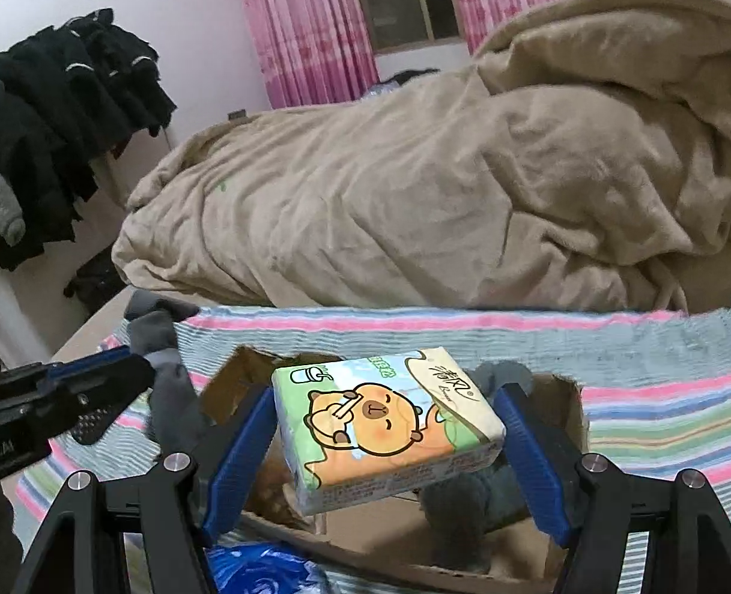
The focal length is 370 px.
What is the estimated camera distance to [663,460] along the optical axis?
178mm

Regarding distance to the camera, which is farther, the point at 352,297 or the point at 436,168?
the point at 352,297

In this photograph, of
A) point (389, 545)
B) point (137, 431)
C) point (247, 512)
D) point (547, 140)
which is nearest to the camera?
point (247, 512)

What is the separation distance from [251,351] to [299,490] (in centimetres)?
21.9

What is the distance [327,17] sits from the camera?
2.062m

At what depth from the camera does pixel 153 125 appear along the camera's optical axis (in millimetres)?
1386

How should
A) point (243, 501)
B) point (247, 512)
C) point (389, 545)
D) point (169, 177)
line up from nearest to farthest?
point (243, 501)
point (247, 512)
point (389, 545)
point (169, 177)

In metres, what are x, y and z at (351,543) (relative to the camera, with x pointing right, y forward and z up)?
(-0.012, 0.204, -0.162)

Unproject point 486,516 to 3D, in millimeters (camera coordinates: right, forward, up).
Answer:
(61, 159, -113)

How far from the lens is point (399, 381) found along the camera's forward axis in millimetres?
113

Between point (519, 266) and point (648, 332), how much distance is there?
0.444ft

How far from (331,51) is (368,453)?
2.798 m

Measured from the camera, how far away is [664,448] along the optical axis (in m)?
0.184

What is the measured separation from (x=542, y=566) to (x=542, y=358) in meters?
0.167

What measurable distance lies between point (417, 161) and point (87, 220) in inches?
69.21

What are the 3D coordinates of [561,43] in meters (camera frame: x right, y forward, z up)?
(0.192, 0.266, 0.253)

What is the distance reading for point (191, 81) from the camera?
6.314ft

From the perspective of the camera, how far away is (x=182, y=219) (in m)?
0.547

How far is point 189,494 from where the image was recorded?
0.230ft

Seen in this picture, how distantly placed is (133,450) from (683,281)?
0.578m

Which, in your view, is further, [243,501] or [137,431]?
[137,431]

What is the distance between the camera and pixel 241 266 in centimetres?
48.1
